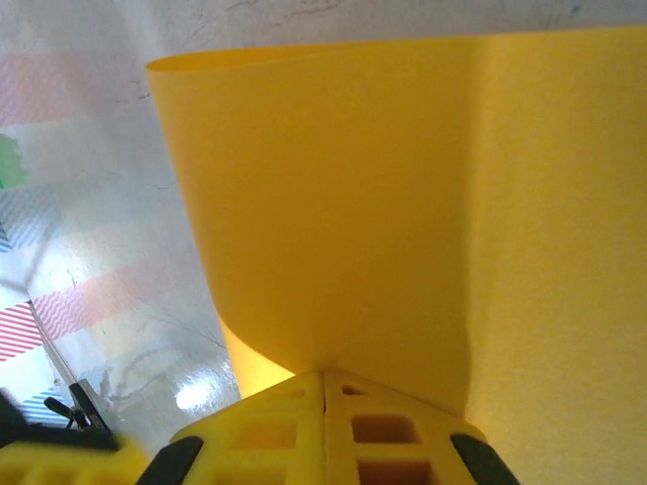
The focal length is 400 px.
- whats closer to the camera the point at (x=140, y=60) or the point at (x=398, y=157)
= point at (x=398, y=157)
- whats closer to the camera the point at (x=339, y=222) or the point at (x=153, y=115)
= point at (x=339, y=222)
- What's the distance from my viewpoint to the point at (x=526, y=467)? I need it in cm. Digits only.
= 6.1
